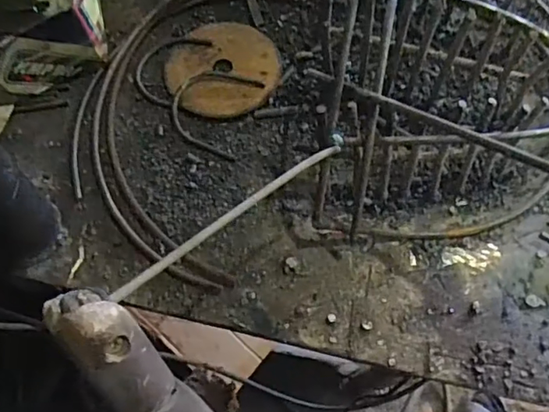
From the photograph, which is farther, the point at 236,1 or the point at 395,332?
the point at 236,1

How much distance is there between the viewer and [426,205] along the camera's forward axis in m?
0.39

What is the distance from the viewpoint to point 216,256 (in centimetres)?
37.7

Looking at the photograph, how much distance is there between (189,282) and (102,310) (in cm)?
17.3

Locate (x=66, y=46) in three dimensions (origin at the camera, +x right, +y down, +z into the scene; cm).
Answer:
(-14.9, -11.5, 39.7)

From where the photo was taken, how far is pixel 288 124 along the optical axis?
416 mm

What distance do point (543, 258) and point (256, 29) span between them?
272 mm

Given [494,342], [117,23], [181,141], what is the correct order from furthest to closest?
[117,23], [181,141], [494,342]

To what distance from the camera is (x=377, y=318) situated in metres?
0.36

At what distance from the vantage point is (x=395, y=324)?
1.170 ft

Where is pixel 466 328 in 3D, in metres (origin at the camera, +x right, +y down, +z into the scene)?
(0.124, 0.079, 0.356)

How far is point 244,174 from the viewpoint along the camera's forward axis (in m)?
0.40

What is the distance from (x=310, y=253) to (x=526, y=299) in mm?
145

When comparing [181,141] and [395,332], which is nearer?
[395,332]

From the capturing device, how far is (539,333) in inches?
14.00

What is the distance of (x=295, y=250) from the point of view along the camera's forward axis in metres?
0.38

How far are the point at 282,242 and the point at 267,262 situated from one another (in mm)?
18

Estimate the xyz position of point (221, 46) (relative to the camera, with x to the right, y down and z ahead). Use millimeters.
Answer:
(-41, -125, 434)

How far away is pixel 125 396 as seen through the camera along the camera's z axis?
205 millimetres

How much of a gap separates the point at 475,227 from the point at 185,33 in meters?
0.27

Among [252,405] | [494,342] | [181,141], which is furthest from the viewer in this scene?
[252,405]

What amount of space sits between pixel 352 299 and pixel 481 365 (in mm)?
89

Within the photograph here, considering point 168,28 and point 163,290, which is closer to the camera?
point 163,290
